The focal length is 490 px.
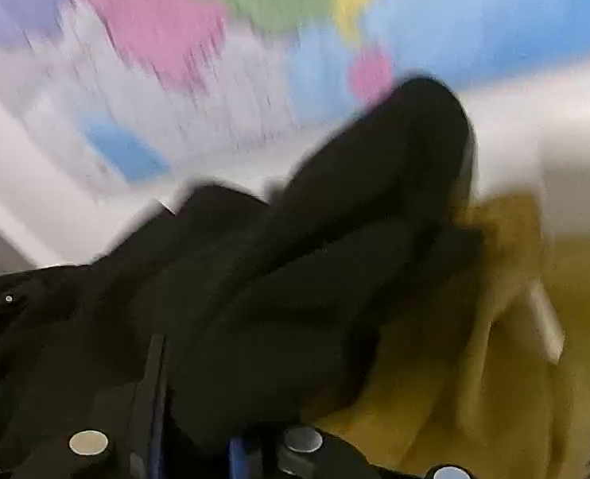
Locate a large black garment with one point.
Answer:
(292, 283)

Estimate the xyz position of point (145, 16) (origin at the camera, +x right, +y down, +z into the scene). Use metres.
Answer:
(-0.095, -0.152, 0.294)

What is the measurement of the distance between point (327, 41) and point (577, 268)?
0.182 m

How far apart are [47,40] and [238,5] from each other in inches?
9.30

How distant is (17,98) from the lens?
1.702ft

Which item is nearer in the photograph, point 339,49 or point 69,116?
point 339,49

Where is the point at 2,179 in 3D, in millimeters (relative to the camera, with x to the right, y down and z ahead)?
(-598, -123, 874)

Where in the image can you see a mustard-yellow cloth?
(467, 387)

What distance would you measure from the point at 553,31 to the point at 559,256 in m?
0.124

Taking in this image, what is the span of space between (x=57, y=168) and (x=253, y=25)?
0.501m

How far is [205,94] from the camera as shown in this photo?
336 mm

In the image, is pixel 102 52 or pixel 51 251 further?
pixel 51 251

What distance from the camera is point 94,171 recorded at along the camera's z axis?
0.578 m

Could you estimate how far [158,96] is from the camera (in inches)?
14.64

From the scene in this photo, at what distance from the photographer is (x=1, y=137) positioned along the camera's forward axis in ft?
2.202

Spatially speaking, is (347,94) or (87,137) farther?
(87,137)

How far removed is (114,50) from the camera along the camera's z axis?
345 millimetres

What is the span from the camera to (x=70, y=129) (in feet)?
1.681

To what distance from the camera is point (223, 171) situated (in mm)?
412
